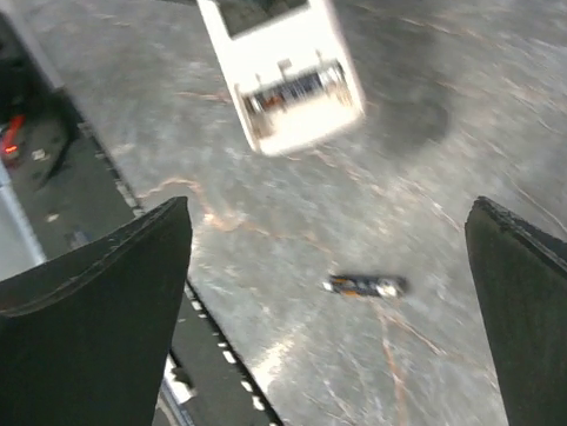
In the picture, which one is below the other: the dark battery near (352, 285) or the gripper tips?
the dark battery near (352, 285)
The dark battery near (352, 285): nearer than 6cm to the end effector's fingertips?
no
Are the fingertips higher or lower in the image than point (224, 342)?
higher
